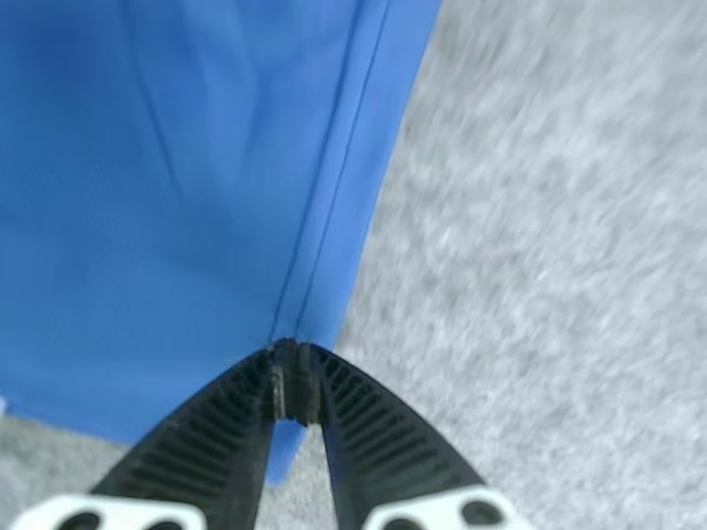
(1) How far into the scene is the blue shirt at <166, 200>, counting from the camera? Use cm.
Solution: In this image, the depth of the blue shirt at <166, 200> is roughly 14.6 cm.
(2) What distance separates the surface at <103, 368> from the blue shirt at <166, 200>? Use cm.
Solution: The estimated distance from the blue shirt at <166, 200> to the surface at <103, 368> is 5.5 cm.
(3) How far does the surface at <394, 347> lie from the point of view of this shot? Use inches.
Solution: Relative to the camera, the surface at <394, 347> sits at a depth of 6.0 in.
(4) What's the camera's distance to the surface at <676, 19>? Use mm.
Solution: The surface at <676, 19> sits 142 mm from the camera.
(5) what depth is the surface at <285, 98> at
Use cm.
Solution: From the lens, the surface at <285, 98> is about 14.2 cm away.
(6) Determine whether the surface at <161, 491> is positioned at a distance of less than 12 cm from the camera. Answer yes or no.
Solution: Yes
